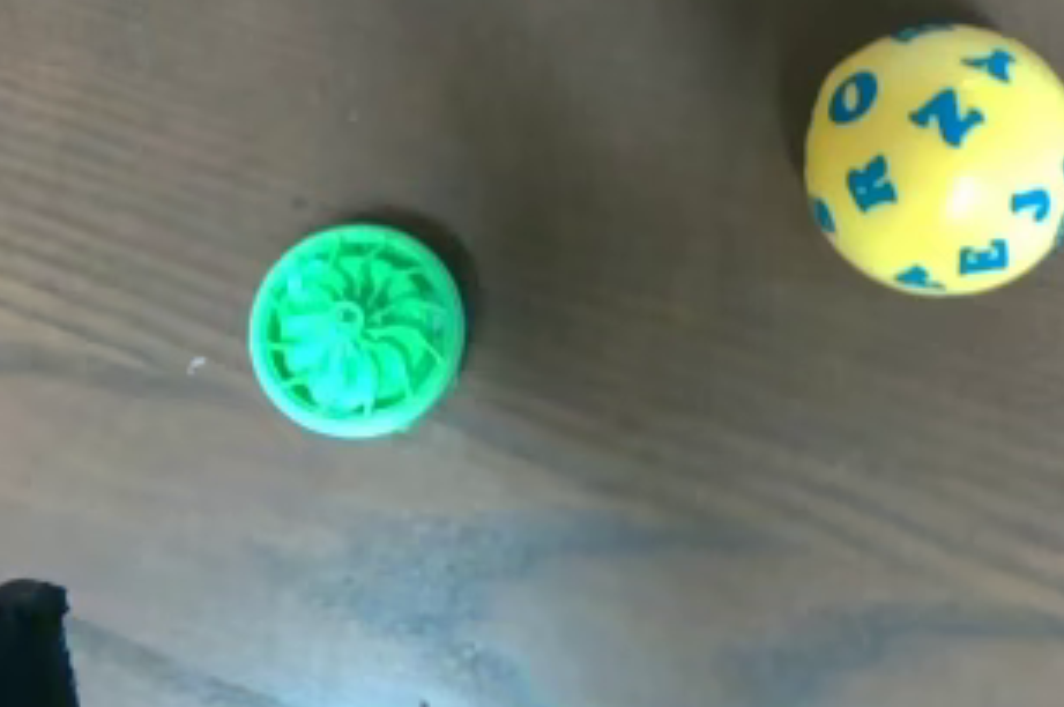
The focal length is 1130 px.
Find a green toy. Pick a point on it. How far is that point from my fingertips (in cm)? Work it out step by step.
Where the fingertips would meet: at (583, 647), depth ~ 9.5 cm
Green toy: at (358, 320), depth ~ 27.0 cm
Ahead = object depth - fingertip depth = 27.0 - 9.5 = 17.5 cm
Right of the fingertips ~ -5.6 cm
Down from the fingertips ~ -1.7 cm
Distance = sqrt(ahead**2 + right**2 + down**2) = sqrt(17.5**2 + (-5.6)**2 + (-1.7)**2) = 18.5 cm
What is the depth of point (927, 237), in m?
0.252
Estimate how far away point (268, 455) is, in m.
0.289
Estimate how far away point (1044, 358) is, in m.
0.300
